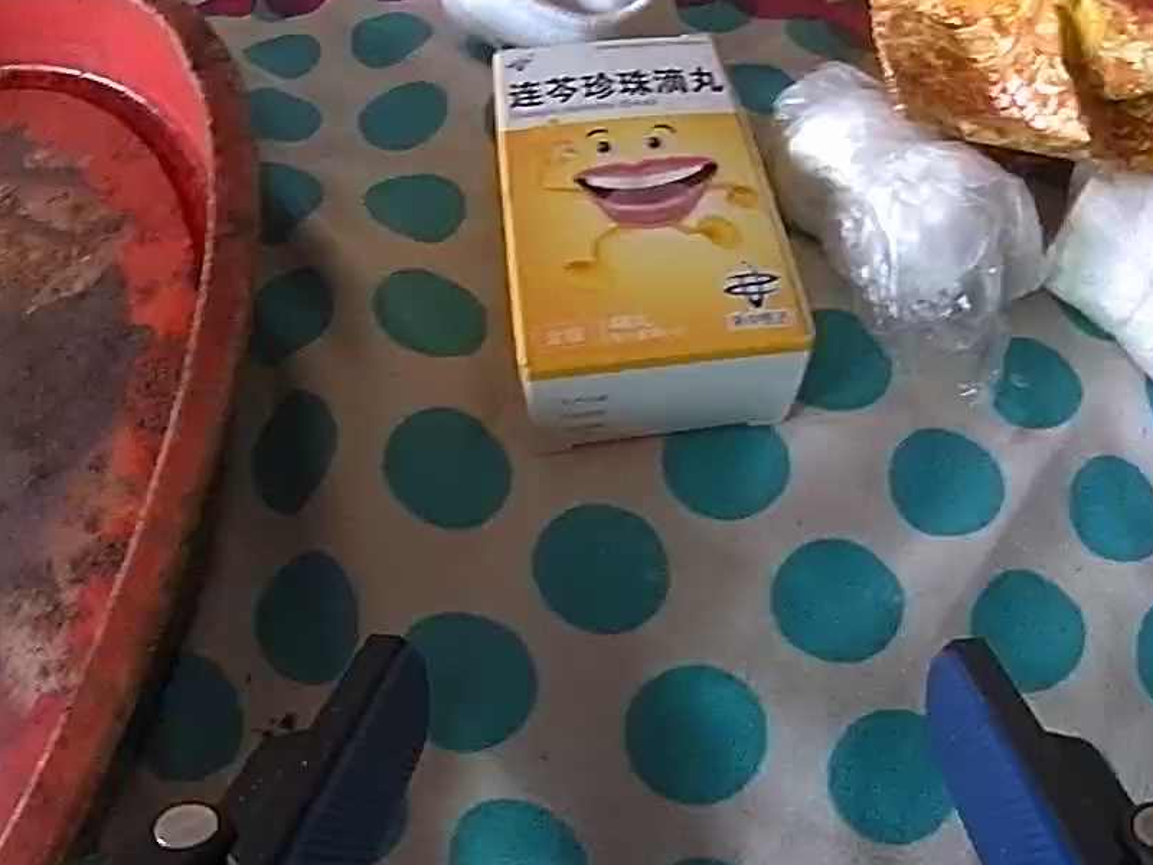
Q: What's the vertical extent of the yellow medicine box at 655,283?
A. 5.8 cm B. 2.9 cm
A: B
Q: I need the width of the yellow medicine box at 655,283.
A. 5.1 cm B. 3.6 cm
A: A
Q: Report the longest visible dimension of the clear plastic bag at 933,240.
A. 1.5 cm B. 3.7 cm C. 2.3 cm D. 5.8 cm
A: D
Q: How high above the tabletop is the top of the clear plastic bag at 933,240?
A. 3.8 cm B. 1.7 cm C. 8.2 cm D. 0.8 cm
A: A
